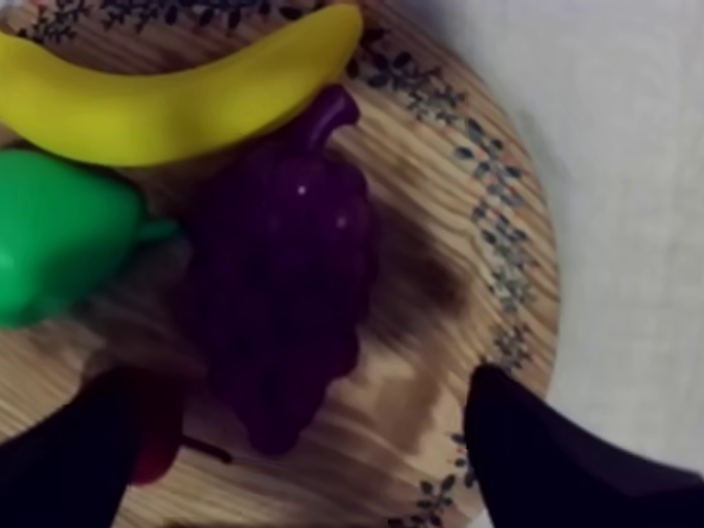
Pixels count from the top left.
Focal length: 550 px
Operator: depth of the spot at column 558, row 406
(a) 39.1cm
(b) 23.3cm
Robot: (b)
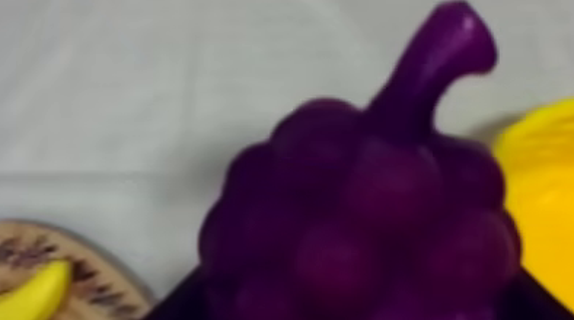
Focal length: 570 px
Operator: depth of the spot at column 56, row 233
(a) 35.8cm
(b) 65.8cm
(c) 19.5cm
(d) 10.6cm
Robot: (a)
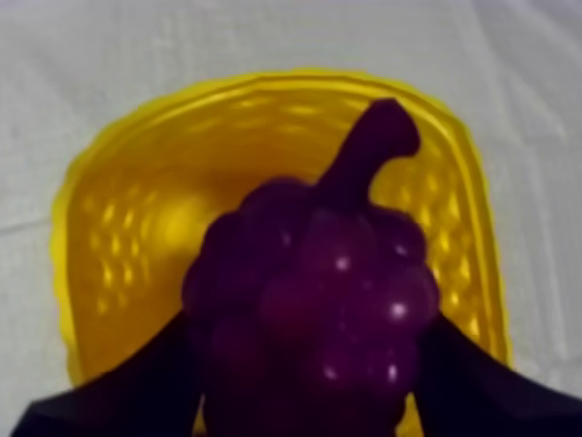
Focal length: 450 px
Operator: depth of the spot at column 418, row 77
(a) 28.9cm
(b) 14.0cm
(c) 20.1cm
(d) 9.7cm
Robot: (a)
